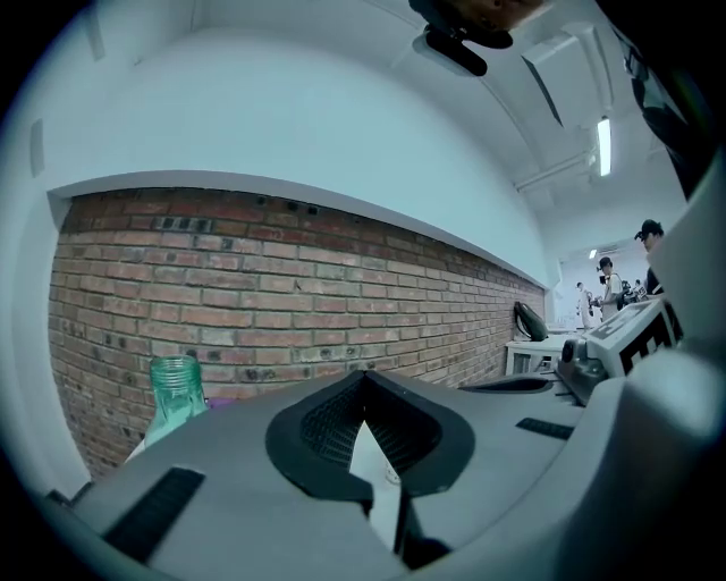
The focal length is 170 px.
Let me know the depth of the spot at <475, 321>.
A. 102.3 cm B. 72.8 cm
Answer: A
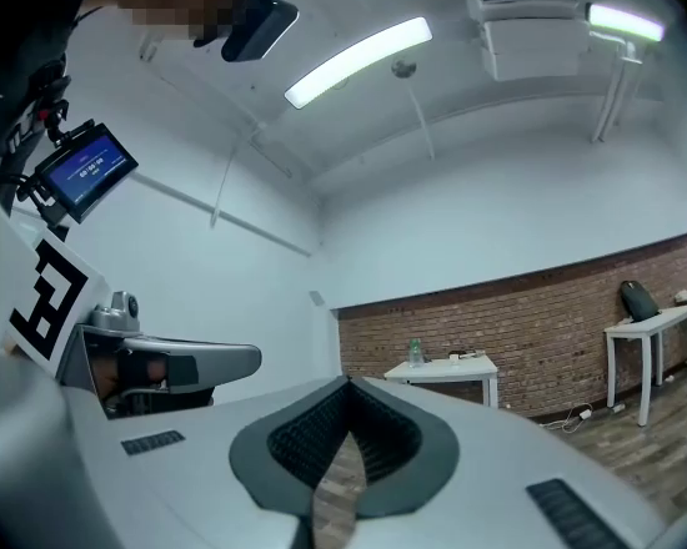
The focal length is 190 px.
Let me know the depth of the spot at <341, 268>.
A. 239.7 cm B. 151.4 cm C. 379.6 cm
Answer: A
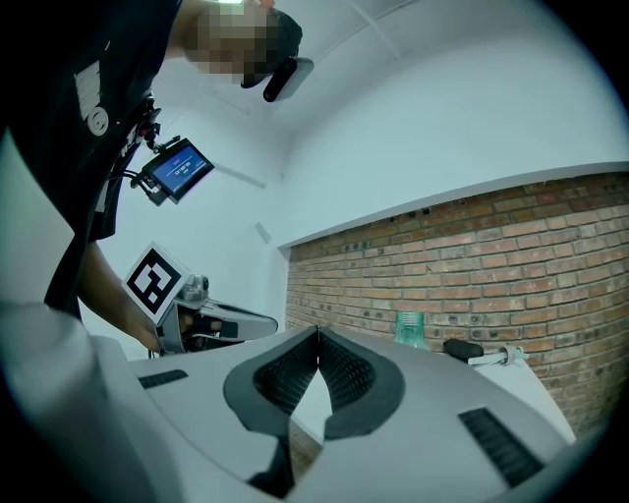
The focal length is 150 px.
Let me know the depth of the spot at <207, 134>.
A. 77.1 cm B. 110.7 cm
Answer: B
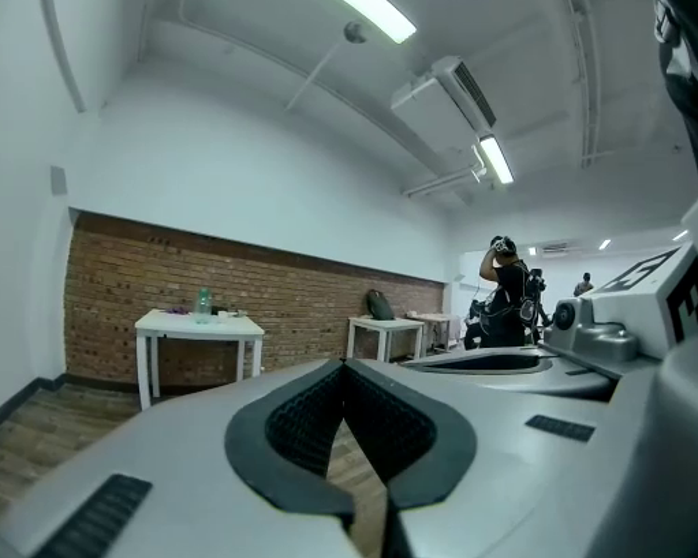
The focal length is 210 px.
Let me know the depth of the spot at <338, 364>.
A. 10.0 cm B. 78.8 cm C. 39.6 cm D. 19.9 cm
Answer: A
